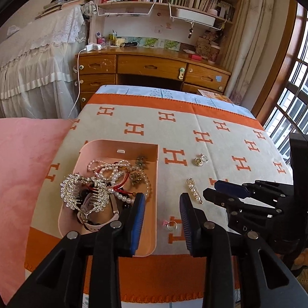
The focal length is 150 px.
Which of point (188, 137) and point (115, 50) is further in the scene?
point (115, 50)

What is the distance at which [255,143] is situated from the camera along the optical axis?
384mm

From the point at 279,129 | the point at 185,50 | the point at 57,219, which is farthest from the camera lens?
the point at 185,50

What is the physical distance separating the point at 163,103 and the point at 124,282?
467 millimetres

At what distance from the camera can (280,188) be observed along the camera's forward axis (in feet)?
0.464

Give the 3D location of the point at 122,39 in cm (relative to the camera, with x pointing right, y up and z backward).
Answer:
(-30.4, 107.6, -103.5)

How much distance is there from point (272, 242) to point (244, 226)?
0.035 m

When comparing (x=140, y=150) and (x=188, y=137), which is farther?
(x=188, y=137)

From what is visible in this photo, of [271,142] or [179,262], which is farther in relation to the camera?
[271,142]

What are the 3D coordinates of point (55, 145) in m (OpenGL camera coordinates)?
(-0.359, 0.035, -0.447)

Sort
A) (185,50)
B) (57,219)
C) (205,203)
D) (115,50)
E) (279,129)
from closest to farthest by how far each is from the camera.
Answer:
(57,219)
(205,203)
(279,129)
(115,50)
(185,50)

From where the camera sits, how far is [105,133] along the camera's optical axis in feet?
1.068

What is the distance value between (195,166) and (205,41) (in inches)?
53.97

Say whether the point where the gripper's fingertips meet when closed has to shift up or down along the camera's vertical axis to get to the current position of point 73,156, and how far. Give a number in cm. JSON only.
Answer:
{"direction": "up", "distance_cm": 3.9}

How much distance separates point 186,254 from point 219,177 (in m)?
0.169

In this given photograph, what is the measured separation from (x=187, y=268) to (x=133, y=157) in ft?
0.703

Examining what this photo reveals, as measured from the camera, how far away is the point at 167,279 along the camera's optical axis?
5.71 inches

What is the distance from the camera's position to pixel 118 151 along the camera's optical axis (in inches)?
10.12

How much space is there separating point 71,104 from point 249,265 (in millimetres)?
1388

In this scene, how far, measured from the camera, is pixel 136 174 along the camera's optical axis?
0.791ft

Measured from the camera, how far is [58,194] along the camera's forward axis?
21.1cm

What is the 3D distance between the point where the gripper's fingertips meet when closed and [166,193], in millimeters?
118

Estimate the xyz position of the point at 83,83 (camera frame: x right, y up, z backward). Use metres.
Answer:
(-0.572, 0.571, -0.972)

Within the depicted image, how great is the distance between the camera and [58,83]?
33.93 inches

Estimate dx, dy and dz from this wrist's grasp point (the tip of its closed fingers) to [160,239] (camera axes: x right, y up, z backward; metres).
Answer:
(0.003, -0.084, -0.059)

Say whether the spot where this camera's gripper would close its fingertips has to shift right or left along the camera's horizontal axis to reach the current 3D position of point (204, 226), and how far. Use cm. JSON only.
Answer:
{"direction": "right", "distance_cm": 2.3}

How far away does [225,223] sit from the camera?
0.210 metres
